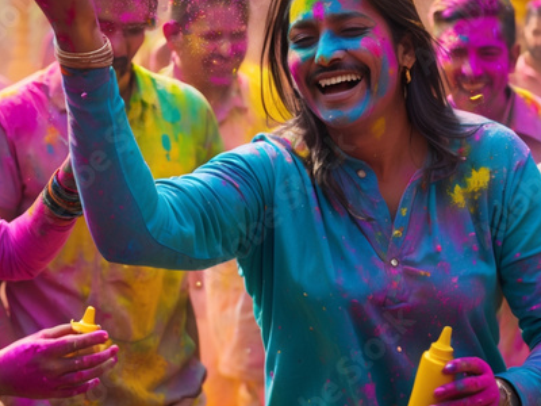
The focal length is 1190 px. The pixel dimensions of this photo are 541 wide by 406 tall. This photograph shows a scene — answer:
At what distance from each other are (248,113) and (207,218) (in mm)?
4210

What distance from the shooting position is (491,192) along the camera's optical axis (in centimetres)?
268

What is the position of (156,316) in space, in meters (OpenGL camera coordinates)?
(-0.37, -0.37, -4.02)

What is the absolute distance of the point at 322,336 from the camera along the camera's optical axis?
2.59 m

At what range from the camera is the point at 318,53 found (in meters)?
2.69

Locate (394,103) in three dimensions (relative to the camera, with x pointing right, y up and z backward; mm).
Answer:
(295, 237, -2812)

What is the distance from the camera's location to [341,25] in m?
2.71

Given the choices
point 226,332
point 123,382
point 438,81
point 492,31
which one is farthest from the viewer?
point 226,332

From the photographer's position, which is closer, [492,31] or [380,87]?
[380,87]

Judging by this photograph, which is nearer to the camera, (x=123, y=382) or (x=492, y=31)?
(x=123, y=382)

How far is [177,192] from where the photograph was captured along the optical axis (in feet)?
8.09

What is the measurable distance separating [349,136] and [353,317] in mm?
452

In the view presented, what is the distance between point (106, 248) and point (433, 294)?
711 millimetres

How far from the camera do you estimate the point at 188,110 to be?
4.21 metres

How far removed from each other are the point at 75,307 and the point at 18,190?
43 cm

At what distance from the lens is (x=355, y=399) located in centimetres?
259

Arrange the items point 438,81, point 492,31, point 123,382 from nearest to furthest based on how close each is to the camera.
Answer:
1. point 438,81
2. point 123,382
3. point 492,31

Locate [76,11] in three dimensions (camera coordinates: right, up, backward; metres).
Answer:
(-0.36, 0.35, -2.23)

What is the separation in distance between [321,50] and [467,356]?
29.8 inches

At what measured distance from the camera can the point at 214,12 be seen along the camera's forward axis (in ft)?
17.6

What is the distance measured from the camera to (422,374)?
2338mm

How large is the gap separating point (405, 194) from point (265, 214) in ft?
1.04

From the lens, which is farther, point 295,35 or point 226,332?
point 226,332
